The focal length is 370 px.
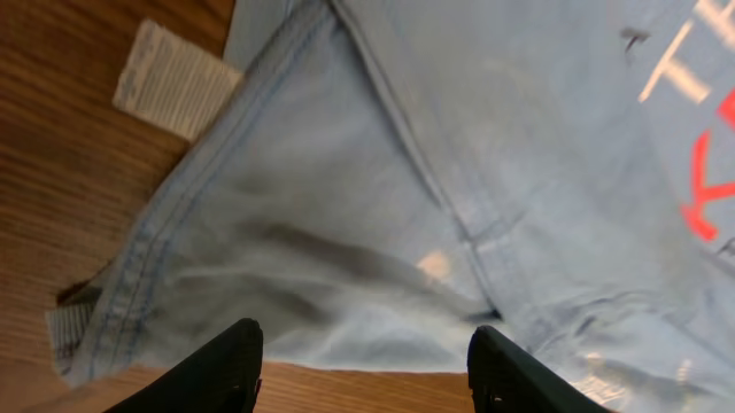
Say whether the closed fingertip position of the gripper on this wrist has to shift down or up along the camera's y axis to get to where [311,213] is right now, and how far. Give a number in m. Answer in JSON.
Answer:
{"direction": "up", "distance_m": 0.031}

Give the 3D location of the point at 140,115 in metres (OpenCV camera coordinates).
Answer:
(-0.068, -0.028, 0.111)

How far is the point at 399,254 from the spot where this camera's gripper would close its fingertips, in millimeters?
59

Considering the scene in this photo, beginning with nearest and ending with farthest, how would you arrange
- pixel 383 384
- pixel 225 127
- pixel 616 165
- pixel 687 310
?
pixel 225 127 → pixel 616 165 → pixel 383 384 → pixel 687 310

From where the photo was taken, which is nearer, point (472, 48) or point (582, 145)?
point (472, 48)

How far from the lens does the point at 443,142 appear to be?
13.6cm

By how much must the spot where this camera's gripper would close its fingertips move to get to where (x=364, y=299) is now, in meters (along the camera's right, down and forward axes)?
(-0.001, 0.005, 0.061)

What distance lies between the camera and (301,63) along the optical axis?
0.115 m

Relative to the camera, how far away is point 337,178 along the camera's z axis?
0.132 m

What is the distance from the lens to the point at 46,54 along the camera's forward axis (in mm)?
101

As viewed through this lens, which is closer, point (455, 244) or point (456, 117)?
point (456, 117)

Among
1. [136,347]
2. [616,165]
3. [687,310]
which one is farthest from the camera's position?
[687,310]

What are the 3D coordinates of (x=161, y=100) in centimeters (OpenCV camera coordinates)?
(-6.2, -3.2, 11.1)

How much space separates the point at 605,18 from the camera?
0.133 m

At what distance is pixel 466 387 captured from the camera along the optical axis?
194 mm

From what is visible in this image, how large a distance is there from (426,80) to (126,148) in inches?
3.87

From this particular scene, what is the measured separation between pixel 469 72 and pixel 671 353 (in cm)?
22.2

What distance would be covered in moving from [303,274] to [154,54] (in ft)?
0.289

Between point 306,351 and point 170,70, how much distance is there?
0.119 m

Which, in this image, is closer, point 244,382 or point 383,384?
point 244,382

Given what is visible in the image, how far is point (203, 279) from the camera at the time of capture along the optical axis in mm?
137

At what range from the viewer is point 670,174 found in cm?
16.8

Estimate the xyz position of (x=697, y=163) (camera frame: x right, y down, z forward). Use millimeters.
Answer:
(151, -20, 169)

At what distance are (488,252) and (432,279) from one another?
27mm

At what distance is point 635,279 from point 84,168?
24.2 cm

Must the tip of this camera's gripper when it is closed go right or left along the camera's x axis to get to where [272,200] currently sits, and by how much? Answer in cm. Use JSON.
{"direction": "left", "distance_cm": 3.3}

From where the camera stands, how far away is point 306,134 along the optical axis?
0.407 feet
